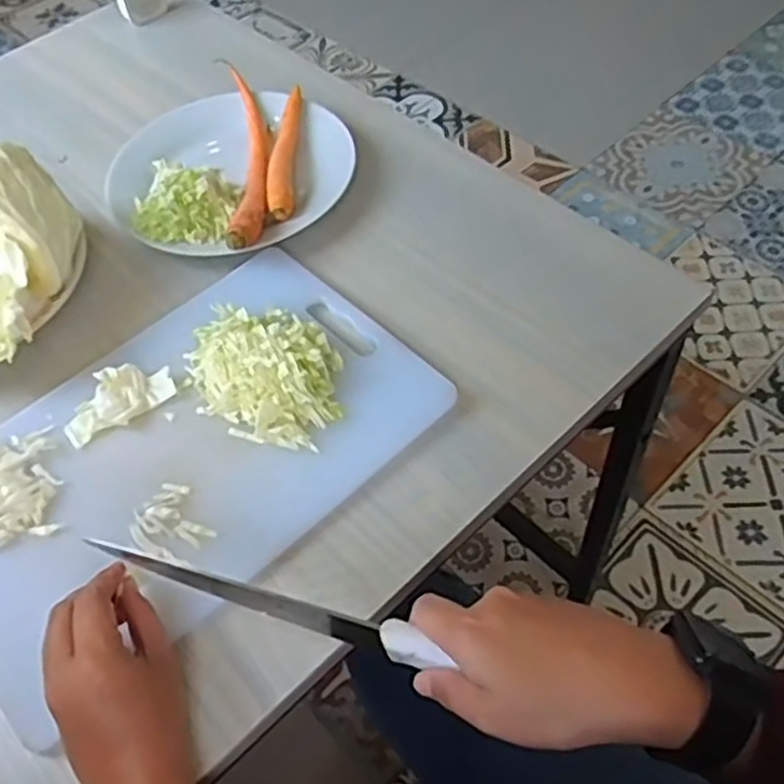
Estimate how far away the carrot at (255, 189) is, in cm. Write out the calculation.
Opposite edges: (237, 70), (235, 249)
Actual size ~ 16.3 cm
Size in the image = sqrt((237 - 235)**2 + (249 - 70)**2) = 179 px
Focal length ~ 780 px
Distance = focal length * actual size / size in the image = 780 * 16.3 / 179 = 71.0 cm
